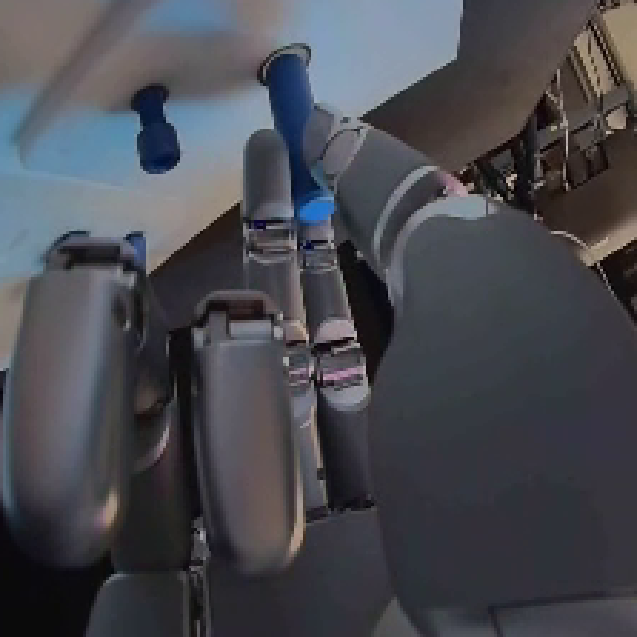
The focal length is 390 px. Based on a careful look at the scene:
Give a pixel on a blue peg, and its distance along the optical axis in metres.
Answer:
(292, 118), 0.127 metres

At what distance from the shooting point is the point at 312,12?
0.115m

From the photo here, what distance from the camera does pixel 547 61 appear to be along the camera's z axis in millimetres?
279

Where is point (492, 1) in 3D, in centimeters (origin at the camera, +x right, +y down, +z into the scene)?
(8.8, -13.6, 16.1)

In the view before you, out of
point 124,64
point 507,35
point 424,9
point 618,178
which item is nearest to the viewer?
point 124,64

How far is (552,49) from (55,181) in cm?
35.6

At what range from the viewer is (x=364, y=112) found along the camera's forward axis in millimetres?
218

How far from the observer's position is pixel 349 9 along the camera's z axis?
0.407 feet

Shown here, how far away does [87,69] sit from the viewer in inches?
3.54

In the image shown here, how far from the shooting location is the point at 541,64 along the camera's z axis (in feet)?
0.917

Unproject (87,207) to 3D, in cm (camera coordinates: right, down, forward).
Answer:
(-10.0, -3.5, 14.9)

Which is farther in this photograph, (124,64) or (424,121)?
(424,121)

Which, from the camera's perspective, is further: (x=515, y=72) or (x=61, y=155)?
(x=515, y=72)

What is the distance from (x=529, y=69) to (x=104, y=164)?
1.113 ft

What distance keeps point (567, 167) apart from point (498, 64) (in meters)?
1.267

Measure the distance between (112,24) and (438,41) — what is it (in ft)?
0.534

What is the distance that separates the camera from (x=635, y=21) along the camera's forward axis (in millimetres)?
1784

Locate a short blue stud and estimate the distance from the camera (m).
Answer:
(155, 124), 0.108 m

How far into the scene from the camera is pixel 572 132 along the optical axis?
1144mm
